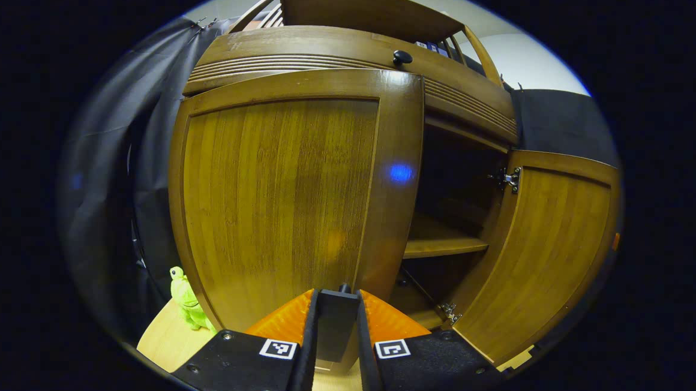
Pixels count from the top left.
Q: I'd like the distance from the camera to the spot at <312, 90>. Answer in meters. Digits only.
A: 0.114
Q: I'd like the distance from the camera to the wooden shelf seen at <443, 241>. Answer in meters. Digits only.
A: 0.301
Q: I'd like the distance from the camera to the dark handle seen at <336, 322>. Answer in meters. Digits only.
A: 0.104
